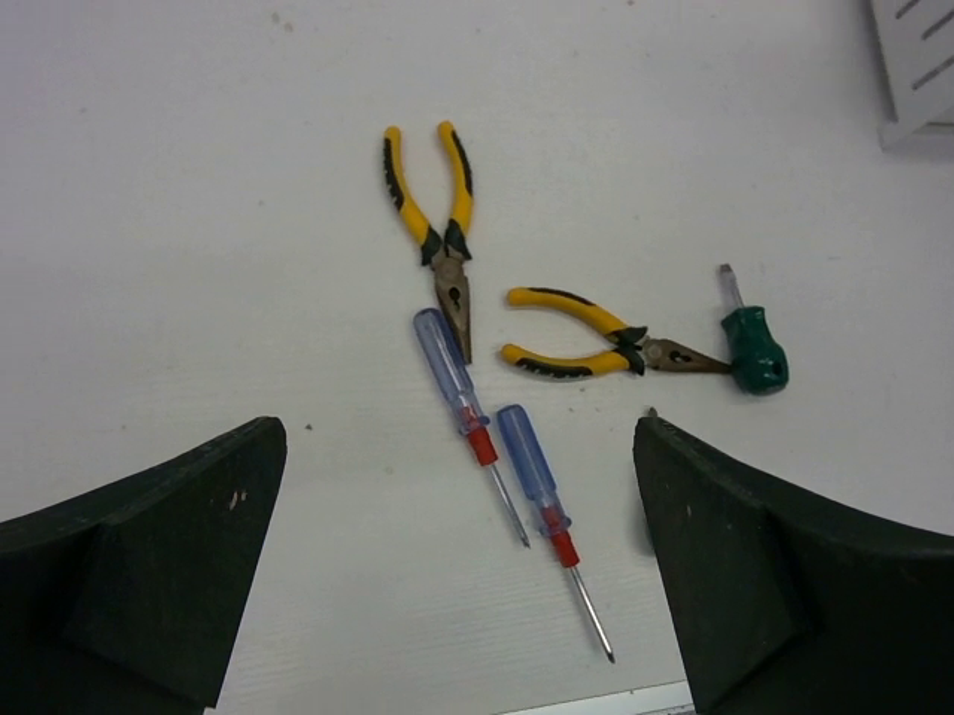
**Question:** If this picture were rotated 90 degrees clockwise, which of the green screwdriver at (760, 364) or the pliers at (444, 253) would be further left? Return JSON.
**Answer:** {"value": "the green screwdriver"}

**Question:** A person stands opposite the camera, facing it. Is 'reach left from the green screwdriver at (760, 364)' the right advice for getting the pliers at (444, 253)? Return JSON.
**Answer:** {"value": "no"}

**Question:** From the viewpoint of someone looking back toward the camera, is the green screwdriver at (760, 364) on their right or left? Return JSON.
**Answer:** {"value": "left"}

